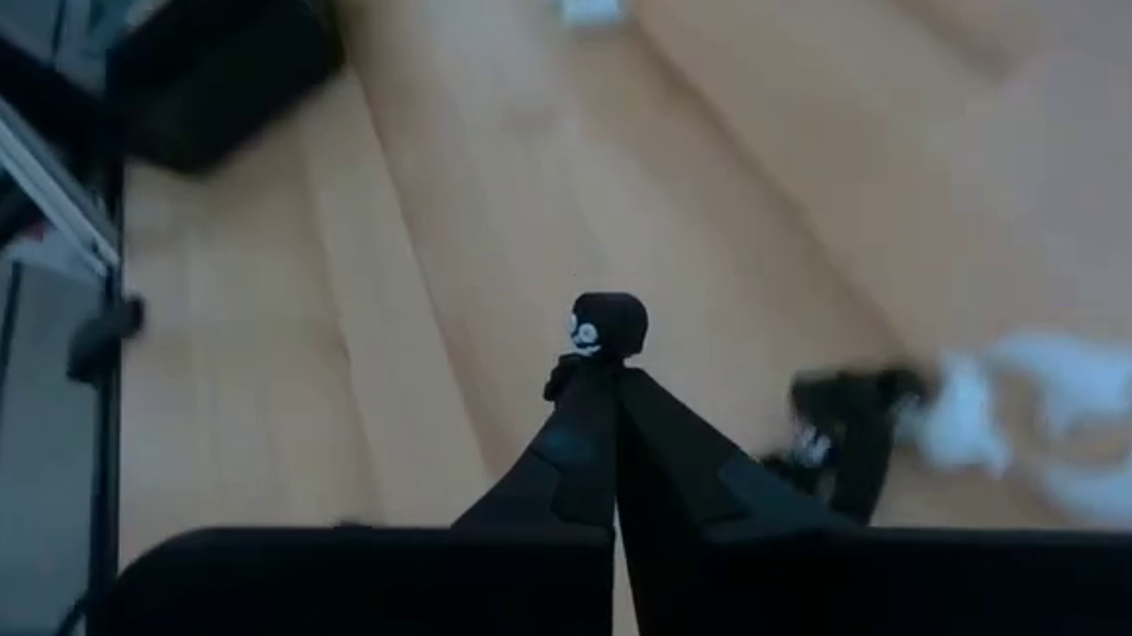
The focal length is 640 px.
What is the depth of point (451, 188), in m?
0.289
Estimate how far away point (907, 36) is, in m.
0.220
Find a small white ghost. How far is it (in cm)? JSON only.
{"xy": [1085, 372], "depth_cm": 15.4}
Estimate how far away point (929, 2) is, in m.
0.221
